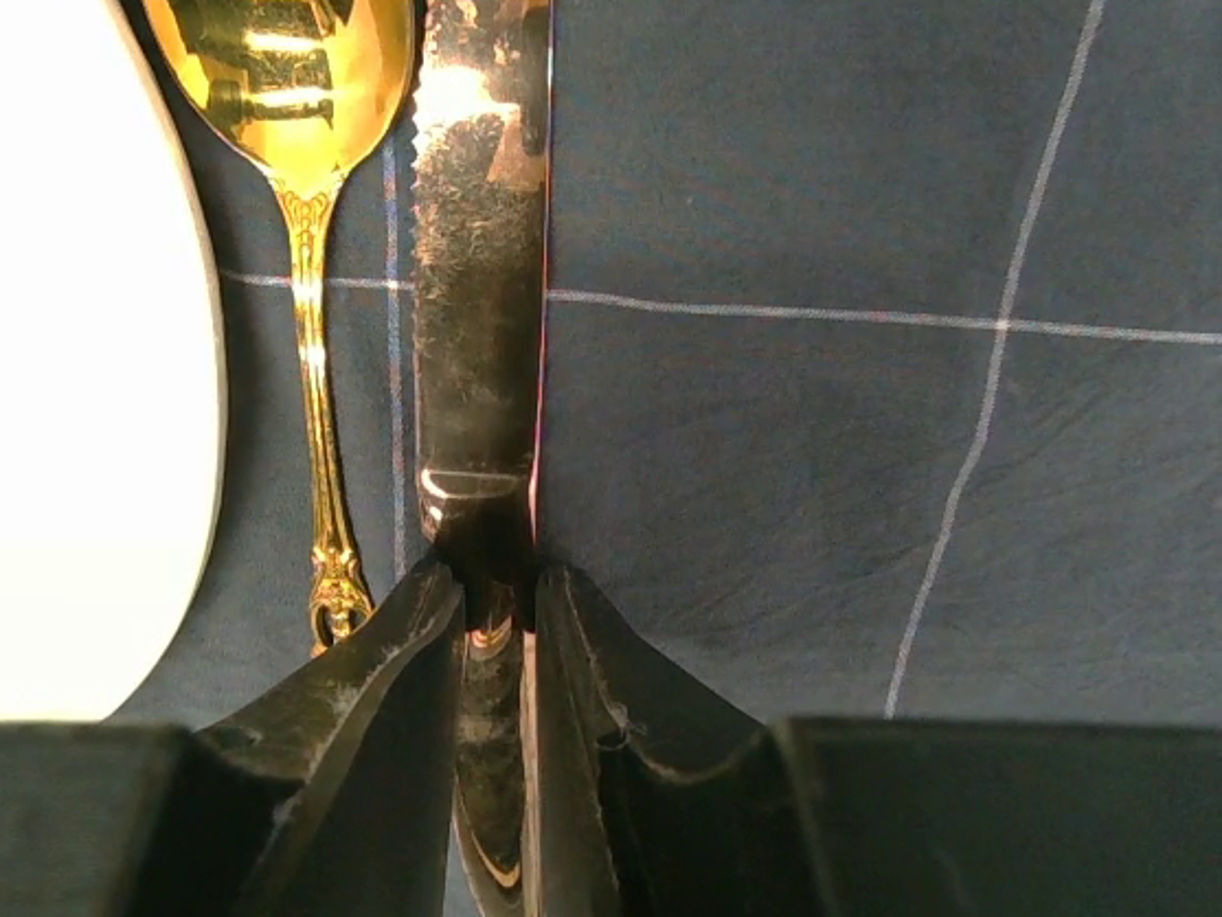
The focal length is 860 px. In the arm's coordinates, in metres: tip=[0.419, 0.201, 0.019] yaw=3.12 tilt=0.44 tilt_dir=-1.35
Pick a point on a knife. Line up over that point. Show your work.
Knife: pixel (488, 42)
Spot straight below the gripper: (500, 581)
Error right in the image ≈ -0.001 m
Error up in the image ≈ 0.083 m
Image right, in the arm's axes = (cos(yaw), sin(yaw)) = (cos(3.12), sin(3.12)) = (-1.000, 0.022)
Image up, in the arm's axes = (-sin(yaw), cos(yaw)) = (-0.022, -1.000)
Move = error right × image right + error up × image up = -0.001 × (-1.000, 0.022) + 0.083 × (-0.022, -1.000) = (-0.001, -0.083) m
Goal = tip + move = (0.419, 0.201) + (-0.001, -0.083) = (0.418, 0.118) m
Distance to move = √((-0.001)² + (-0.083)²) = 0.083 m
Lined up before the move (within 0.02 m)? 0.083 ≥ 0.02, so no
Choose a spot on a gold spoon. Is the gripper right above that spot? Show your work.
Gold spoon: pixel (288, 47)
Spot straight below the gripper: (500, 581)
Error right in the image ≈ -0.023 m
Error up in the image ≈ 0.083 m
Image right, in the arm's axes = (cos(yaw), sin(yaw)) = (cos(3.12), sin(3.12)) = (-1.000, 0.022)
Image up, in the arm's axes = (-sin(yaw), cos(yaw)) = (-0.022, -1.000)
Move = error right × image right + error up × image up = -0.023 × (-1.000, 0.022) + 0.083 × (-0.022, -1.000) = (0.021, -0.084) m
Goal = tip + move = (0.419, 0.201) + (0.021, -0.084) = (0.440, 0.117) m
Distance to move = √(0.021² + (-0.084)²) = 0.087 m
Lined up (within 0.02 m)? 0.087 ≥ 0.02, so no
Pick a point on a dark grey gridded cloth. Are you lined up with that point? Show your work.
Dark grey gridded cloth: pixel (883, 435)
Spot straight below the gripper: (500, 581)
Error right in the image ≈ 0.058 m
Error up in the image ≈ 0.030 m
Image right, in the arm's axes = (cos(yaw), sin(yaw)) = (cos(3.12), sin(3.12)) = (-1.000, 0.022)
Image up, in the arm's axes = (-sin(yaw), cos(yaw)) = (-0.022, -1.000)
Move = error right × image right + error up × image up = 0.058 × (-1.000, 0.022) + 0.030 × (-0.022, -1.000) = (-0.059, -0.029) m
Goal = tip + move = (0.419, 0.201) + (-0.059, -0.029) = (0.360, 0.172) m
Distance to move = √((-0.059)² + (-0.029)²) = 0.066 m
Lined up (within 0.02 m)? 0.066 ≥ 0.02, so no
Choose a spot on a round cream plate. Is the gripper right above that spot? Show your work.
Round cream plate: pixel (20, 332)
Spot straight below the gripper: (500, 581)
Error right in the image ≈ -0.074 m
Error up in the image ≈ 0.043 m
Image right, in the arm's axes = (cos(yaw), sin(yaw)) = (cos(3.12), sin(3.12)) = (-1.000, 0.022)
Image up, in the arm's axes = (-sin(yaw), cos(yaw)) = (-0.022, -1.000)
Move = error right × image right + error up × image up = -0.074 × (-1.000, 0.022) + 0.043 × (-0.022, -1.000) = (0.073, -0.045) m
Goal = tip + move = (0.419, 0.201) + (0.073, -0.045) = (0.492, 0.156) m
Distance to move = √(0.073² + (-0.045)²) = 0.086 m
Lined up (within 0.02 m)? 0.086 ≥ 0.02, so no
